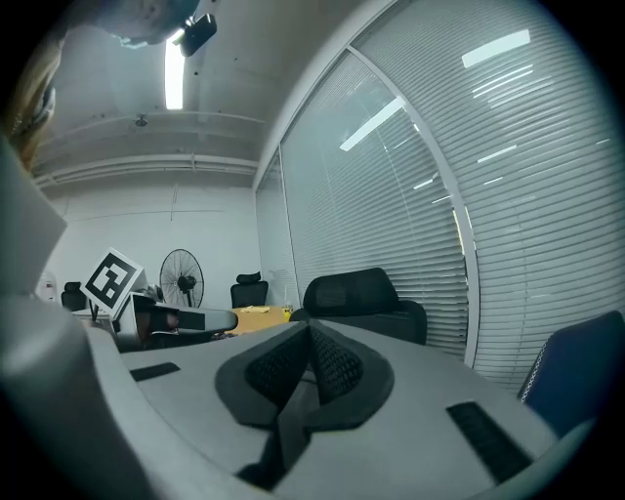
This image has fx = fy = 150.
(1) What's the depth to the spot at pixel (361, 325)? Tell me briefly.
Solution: Looks like 47.4 centimetres.
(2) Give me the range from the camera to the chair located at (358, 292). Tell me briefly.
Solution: Approximately 51.7 centimetres.
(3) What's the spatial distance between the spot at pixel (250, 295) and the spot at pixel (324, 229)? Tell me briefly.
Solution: About 132.6 centimetres, straight-line.
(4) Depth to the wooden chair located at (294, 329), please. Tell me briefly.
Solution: This photo doesn't show any wooden chair.
